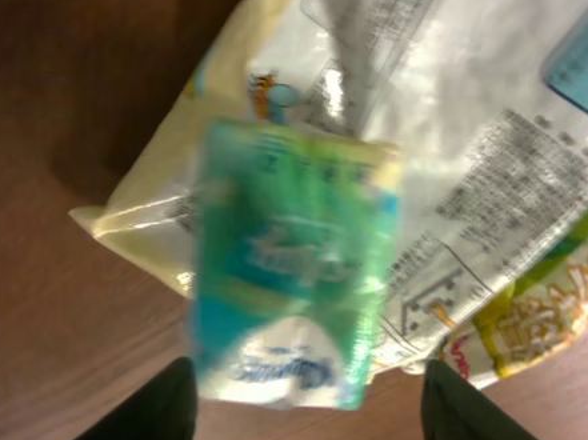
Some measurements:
Sideways, where's the green packet near 298,196 compared to the fingertips? Answer in a sentence.
It's 0.2 centimetres left.
Tell me how far into the scene the green packet near 298,196 sits, measured from the camera. Answer in a sentence.
Its depth is about 10.1 centimetres.
